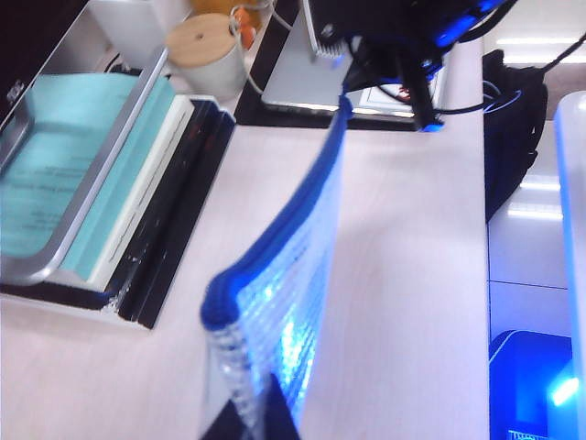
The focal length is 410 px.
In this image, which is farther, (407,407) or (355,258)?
(355,258)

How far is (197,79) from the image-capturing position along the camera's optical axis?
0.544 meters

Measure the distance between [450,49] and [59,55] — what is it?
1.845ft

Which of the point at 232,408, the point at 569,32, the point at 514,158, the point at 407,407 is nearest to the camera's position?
the point at 232,408

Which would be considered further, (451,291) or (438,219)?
(438,219)

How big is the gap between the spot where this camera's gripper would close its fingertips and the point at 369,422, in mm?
296

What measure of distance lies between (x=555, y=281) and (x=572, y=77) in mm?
730

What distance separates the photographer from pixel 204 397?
15.13 inches

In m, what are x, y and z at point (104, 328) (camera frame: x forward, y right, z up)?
(0.439, -0.206, -0.113)

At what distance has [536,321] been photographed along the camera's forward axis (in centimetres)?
101.2

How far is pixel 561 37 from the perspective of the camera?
148.1 cm

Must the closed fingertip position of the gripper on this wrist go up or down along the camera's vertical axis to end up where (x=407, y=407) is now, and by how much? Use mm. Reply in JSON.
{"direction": "down", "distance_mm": 119}

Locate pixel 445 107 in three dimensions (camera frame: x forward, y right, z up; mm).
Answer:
(514, 178, 140)

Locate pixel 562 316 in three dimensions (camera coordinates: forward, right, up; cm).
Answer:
(101.0, 63.3, -23.1)

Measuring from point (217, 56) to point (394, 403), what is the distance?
0.440 m

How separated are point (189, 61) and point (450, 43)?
13.08 inches

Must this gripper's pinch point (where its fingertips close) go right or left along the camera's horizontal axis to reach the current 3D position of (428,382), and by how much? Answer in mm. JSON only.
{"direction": "right", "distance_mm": 120}

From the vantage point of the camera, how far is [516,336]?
91.7 centimetres

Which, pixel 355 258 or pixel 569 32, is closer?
pixel 355 258

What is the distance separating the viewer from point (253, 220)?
0.478m

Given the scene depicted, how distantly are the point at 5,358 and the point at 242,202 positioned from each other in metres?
0.300

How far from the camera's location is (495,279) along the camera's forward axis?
1.100 metres

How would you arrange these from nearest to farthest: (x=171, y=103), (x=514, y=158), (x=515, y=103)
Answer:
(x=171, y=103) → (x=515, y=103) → (x=514, y=158)

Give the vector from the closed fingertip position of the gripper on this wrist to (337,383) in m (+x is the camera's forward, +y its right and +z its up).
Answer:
(0.276, 0.042, -0.107)

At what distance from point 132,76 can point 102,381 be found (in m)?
0.341

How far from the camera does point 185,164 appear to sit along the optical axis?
1.592 ft

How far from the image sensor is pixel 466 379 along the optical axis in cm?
35.7
